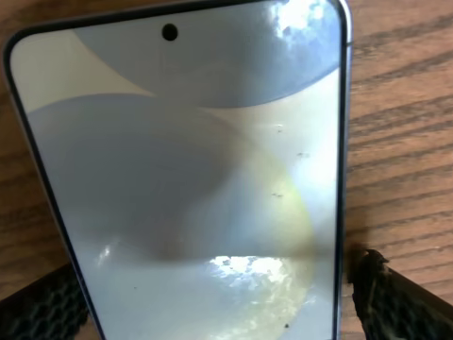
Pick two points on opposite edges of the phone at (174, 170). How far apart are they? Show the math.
True span ≈ 7.3 cm
Edges: (39, 170), (343, 170)
Apparent span = 343 − 39 = 304 px
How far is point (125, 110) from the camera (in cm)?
6.7
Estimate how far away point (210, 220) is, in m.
0.08
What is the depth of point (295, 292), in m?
0.09
